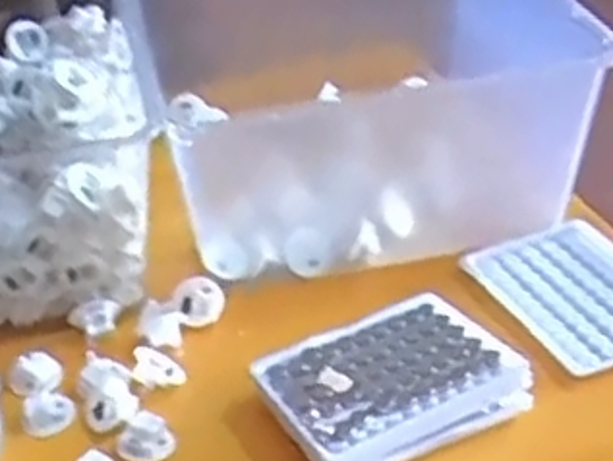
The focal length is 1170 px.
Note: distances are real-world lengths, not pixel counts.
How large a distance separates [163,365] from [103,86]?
0.229 meters

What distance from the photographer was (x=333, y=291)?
78.0cm

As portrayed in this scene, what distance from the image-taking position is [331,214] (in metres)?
0.830

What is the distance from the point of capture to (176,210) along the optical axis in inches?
31.31

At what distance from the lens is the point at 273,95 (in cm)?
101.0

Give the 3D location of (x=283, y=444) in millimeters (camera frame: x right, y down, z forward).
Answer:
(-13, 119, 661)

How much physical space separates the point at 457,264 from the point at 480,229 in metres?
0.065

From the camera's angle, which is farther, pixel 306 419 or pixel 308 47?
pixel 308 47

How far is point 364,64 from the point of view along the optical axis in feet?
3.232

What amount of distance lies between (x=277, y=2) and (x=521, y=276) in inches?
11.73

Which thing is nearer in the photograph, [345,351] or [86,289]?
[345,351]

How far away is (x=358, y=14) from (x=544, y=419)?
0.389 m

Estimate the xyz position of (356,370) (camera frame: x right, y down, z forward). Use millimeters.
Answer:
(28, 79, 670)

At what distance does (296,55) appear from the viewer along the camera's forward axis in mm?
969

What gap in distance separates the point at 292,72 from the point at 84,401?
1.291 feet

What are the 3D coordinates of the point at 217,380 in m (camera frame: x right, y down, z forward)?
(-0.054, 0.091, 0.716)

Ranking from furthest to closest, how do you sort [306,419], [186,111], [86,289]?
[186,111] > [86,289] > [306,419]

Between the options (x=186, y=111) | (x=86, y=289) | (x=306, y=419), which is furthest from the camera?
(x=186, y=111)

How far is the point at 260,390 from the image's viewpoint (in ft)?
2.265

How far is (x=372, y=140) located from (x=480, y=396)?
238 mm

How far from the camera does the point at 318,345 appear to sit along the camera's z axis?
69.3cm

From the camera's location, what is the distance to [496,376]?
658 millimetres
